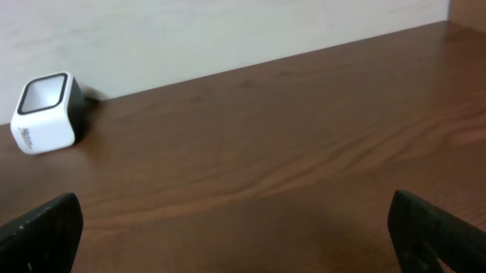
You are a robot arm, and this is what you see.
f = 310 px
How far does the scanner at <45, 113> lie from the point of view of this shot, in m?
Approximately 0.447 m
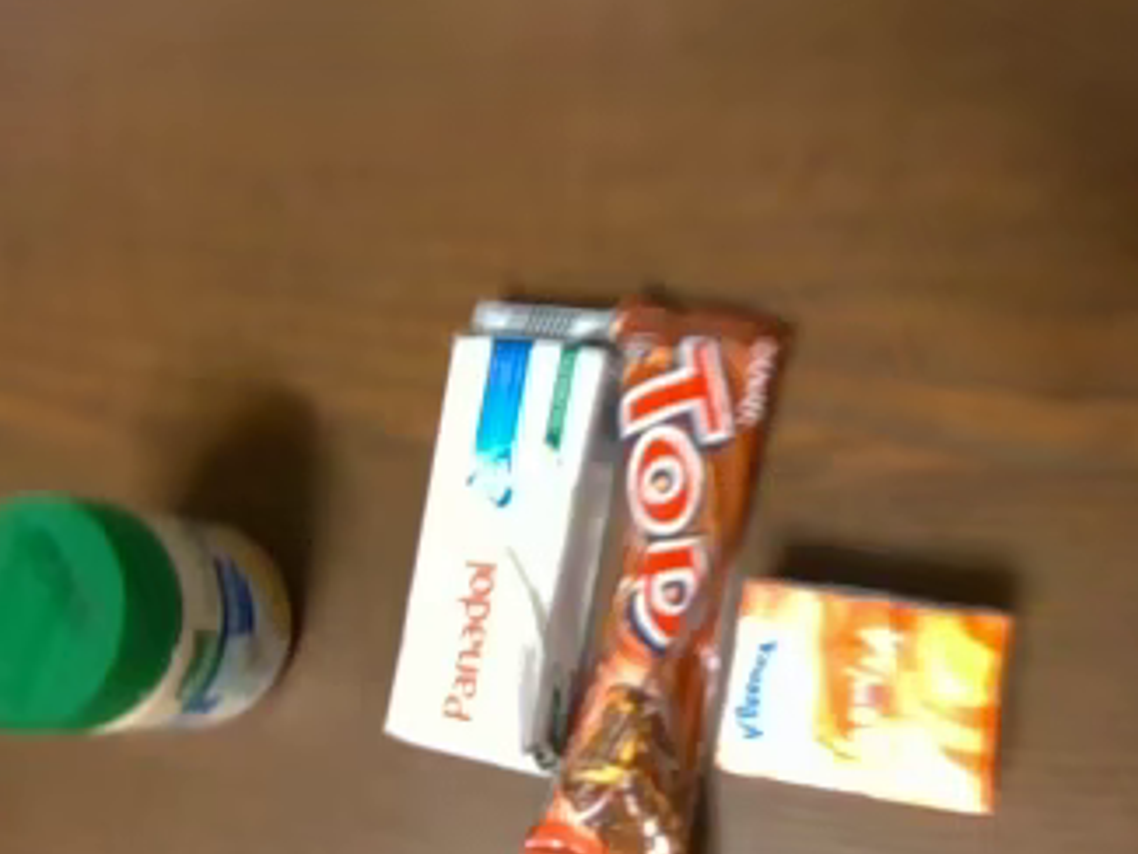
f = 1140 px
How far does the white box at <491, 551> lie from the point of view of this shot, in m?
Approximately 0.334 m
